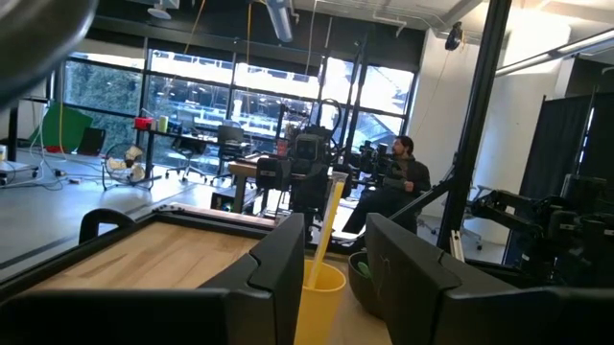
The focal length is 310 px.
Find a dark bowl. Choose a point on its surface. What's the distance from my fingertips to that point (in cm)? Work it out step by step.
Where the fingertips would meet: pixel (337, 229), depth ≈ 11.0 cm
Dark bowl: pixel (361, 283), depth ≈ 49.4 cm
Forward = object depth - fingertip depth = 49.4 - 11.0 = 38.4 cm
Right of the fingertips ≈ 7.3 cm
Down from the fingertips ≈ 15.2 cm
Distance = √(forward² + right² + down²) = √(38.4² + 7.3² + 15.2²) = 41.9 cm
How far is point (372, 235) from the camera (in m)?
0.098
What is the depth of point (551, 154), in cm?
242.7
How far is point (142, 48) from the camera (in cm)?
466.0
